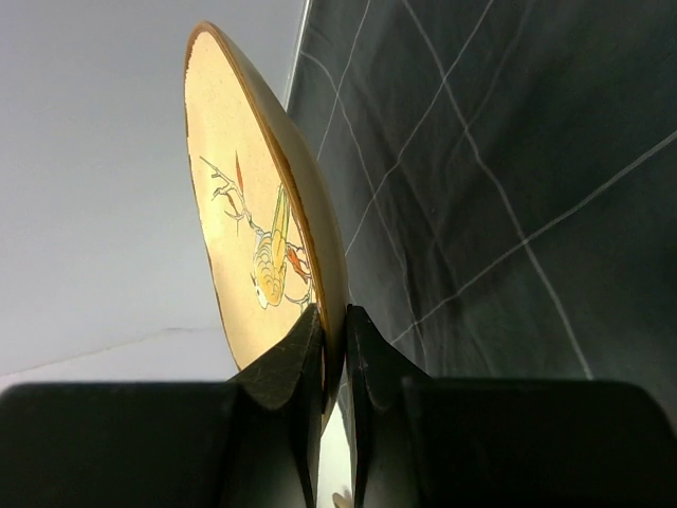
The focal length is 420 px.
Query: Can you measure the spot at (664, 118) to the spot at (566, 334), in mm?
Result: 79 mm
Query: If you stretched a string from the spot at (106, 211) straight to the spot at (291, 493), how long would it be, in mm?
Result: 571 mm
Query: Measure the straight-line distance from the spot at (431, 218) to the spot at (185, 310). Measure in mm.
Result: 801 mm
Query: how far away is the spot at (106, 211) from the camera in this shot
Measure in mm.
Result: 549 mm
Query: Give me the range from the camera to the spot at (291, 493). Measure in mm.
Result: 70 mm
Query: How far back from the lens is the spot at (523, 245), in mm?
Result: 166 mm
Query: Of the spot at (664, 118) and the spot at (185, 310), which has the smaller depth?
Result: the spot at (664, 118)
